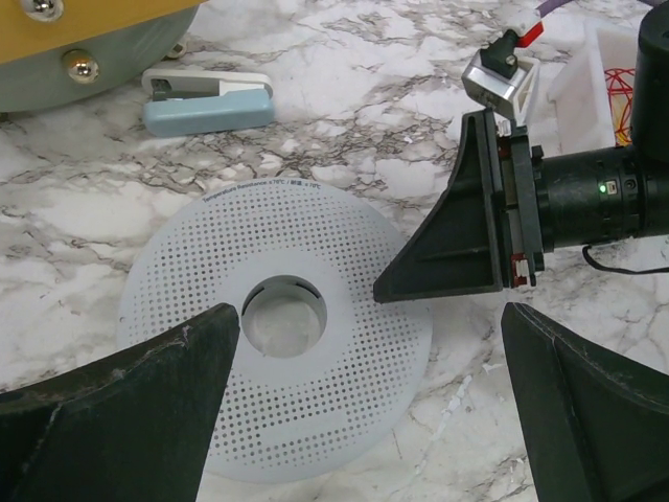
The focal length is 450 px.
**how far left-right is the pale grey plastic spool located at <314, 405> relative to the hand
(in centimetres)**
Left: 4.2 cm

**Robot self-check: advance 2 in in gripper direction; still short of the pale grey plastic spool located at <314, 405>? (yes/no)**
No

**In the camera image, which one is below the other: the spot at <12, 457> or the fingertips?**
The spot at <12, 457>

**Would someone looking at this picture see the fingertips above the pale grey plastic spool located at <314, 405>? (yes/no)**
Yes

